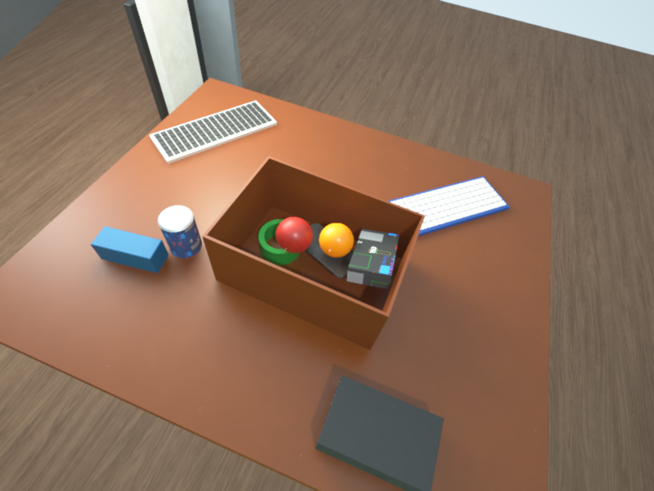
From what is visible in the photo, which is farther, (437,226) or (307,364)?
(437,226)

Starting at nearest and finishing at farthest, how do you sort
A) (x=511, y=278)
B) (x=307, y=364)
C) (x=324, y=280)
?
(x=307, y=364) → (x=324, y=280) → (x=511, y=278)

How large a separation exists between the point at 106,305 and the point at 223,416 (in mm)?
352

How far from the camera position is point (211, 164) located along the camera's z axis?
105.1 centimetres

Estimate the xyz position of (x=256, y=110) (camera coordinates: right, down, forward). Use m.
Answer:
(-0.230, -0.441, 1.191)

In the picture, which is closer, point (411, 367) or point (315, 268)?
point (411, 367)

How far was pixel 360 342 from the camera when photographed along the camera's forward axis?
0.768 metres

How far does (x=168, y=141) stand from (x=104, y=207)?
0.269 m

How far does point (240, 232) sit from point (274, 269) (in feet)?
0.698

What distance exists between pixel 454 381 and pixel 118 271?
0.772 metres

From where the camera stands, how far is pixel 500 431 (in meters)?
0.707

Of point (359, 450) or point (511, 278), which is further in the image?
point (511, 278)

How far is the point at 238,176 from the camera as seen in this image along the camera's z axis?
3.387 feet

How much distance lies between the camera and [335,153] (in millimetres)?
1126

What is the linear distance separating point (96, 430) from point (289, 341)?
3.840ft

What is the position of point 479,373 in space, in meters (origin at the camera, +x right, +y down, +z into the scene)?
(0.321, 0.269, 0.769)

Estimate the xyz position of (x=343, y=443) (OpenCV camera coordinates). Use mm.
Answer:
(28, 328, 606)

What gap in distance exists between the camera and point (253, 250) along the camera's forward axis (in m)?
0.891

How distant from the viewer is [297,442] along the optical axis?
2.180 feet

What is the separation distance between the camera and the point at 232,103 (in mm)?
1222

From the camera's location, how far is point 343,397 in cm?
64.8

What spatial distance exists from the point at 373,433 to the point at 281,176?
1.885 ft

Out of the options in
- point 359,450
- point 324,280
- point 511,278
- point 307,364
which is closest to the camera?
point 359,450
